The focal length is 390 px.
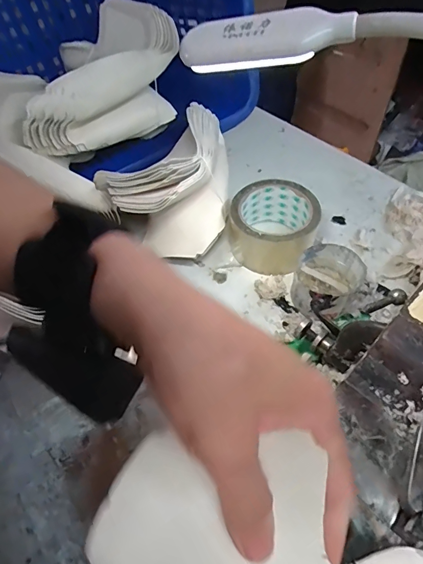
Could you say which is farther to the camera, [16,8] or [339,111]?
[339,111]

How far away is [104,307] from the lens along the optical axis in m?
0.160

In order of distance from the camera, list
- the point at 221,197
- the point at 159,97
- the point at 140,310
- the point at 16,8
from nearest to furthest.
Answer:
the point at 140,310, the point at 221,197, the point at 159,97, the point at 16,8

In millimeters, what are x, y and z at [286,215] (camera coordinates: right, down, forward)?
(95, -84, 490)

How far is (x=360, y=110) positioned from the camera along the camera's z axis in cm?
149.9

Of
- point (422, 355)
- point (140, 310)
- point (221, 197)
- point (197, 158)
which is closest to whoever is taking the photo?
point (140, 310)

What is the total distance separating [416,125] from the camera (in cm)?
150.7

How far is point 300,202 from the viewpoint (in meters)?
0.455

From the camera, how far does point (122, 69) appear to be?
462mm

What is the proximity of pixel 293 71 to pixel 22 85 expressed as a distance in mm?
1391

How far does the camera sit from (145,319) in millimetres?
152

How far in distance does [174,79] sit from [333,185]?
0.263 meters

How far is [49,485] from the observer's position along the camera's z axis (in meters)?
0.333

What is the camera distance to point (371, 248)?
0.471 metres

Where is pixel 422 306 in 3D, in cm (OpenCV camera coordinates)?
(14.5, 1.7, 26.4)

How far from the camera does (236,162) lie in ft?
1.891

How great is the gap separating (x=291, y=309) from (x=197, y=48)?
291mm

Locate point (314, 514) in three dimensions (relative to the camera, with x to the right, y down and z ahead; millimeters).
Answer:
(42, 95, 158)

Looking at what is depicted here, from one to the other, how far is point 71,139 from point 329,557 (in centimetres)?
47.2

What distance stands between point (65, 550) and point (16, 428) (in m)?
0.118

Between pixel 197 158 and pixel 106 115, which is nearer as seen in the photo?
pixel 197 158

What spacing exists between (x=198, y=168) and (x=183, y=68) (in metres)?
0.197

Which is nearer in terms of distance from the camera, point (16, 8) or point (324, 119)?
point (16, 8)
